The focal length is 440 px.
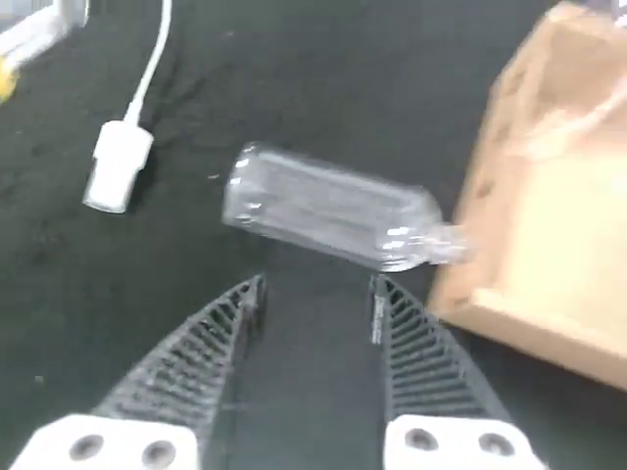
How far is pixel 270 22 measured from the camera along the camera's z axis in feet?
0.854

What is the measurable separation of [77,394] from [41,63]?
7.03 inches

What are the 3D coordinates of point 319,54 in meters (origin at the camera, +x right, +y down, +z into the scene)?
(-0.001, -0.105, 0.256)

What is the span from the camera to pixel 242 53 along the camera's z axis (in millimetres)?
253

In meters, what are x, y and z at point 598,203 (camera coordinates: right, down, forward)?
(0.148, -0.017, 0.236)

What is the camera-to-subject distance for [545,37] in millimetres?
220

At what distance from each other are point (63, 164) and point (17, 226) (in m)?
0.038

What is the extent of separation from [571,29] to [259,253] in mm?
191

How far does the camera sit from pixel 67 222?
21.9cm

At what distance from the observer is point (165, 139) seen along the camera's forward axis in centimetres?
23.4

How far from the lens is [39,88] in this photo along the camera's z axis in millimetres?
239

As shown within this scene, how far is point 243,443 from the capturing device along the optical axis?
0.637 feet

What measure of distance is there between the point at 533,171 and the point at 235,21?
0.621 ft

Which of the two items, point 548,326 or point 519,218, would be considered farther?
point 519,218

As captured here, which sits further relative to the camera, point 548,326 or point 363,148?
point 363,148

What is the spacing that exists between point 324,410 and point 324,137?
138 millimetres

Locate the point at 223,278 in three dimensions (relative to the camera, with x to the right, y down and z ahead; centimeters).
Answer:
(-4.8, 2.1, 21.6)

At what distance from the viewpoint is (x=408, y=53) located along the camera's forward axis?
25.8 cm

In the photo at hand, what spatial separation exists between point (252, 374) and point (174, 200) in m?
0.095

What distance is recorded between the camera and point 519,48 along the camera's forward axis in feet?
0.873

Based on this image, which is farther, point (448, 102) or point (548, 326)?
point (448, 102)
